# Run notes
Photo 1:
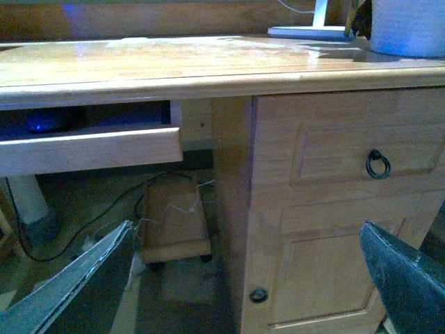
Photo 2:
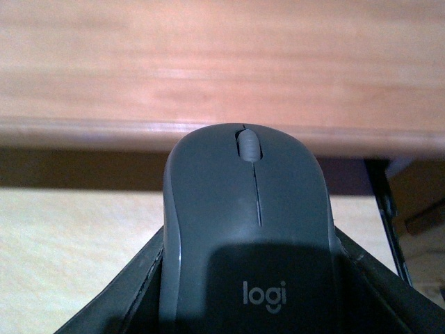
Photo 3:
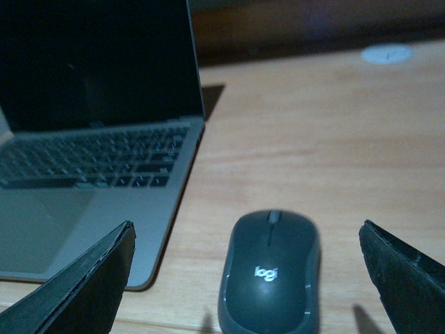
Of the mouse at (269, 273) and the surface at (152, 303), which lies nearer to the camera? the mouse at (269, 273)
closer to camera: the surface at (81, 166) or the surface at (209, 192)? the surface at (209, 192)
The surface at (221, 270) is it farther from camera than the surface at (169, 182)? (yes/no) no
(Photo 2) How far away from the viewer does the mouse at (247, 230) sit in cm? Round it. approximately 7 centimetres
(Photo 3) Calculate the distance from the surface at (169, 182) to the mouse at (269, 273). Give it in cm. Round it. approximately 14 centimetres
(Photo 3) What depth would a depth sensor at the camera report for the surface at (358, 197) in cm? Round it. approximately 22 centimetres
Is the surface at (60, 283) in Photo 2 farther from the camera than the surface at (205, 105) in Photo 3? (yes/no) no
